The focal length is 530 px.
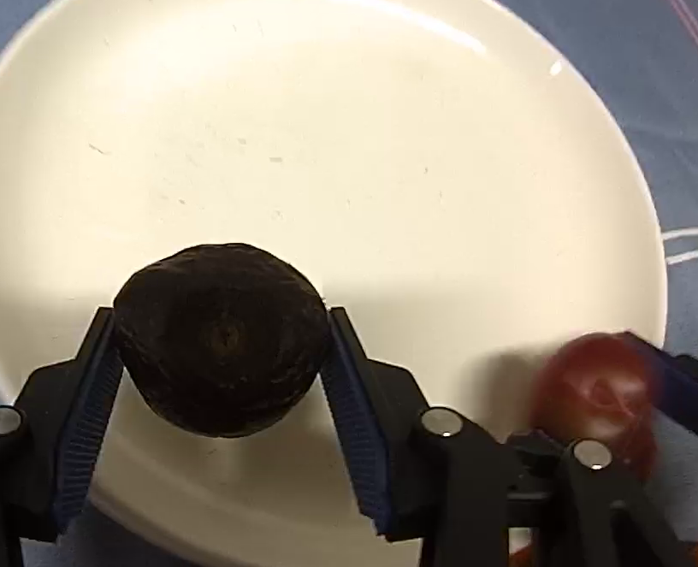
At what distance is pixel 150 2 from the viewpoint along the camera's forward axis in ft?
0.59

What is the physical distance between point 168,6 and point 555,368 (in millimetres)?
195

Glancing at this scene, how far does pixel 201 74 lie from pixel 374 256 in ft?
0.33

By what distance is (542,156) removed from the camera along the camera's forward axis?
0.22 m

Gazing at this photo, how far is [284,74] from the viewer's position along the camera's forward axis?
20.5cm

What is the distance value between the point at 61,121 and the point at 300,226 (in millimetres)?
93

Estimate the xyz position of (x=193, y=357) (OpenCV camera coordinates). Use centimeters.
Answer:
(-3.0, 1.5, 10.1)

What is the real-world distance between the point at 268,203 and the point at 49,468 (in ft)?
0.42

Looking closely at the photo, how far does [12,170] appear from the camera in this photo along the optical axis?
0.14 meters

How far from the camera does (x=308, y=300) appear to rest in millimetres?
114

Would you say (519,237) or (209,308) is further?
(519,237)

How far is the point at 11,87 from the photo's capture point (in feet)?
0.45

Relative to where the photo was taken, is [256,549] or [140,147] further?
[140,147]

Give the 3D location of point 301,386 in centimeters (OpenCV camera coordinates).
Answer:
(-0.9, 2.2, 10.9)

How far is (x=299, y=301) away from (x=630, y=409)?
0.09 metres

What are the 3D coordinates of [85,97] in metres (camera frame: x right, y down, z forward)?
(-0.095, -0.067, 0.165)

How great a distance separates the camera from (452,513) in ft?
0.23

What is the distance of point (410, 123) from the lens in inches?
8.42

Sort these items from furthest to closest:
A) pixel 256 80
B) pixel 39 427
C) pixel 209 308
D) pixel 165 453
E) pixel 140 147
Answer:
pixel 256 80 → pixel 140 147 → pixel 165 453 → pixel 209 308 → pixel 39 427

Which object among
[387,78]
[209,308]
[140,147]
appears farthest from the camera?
[387,78]

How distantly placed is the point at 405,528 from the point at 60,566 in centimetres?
10.9

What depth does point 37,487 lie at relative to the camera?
6.3 cm

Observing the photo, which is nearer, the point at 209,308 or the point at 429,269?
the point at 209,308
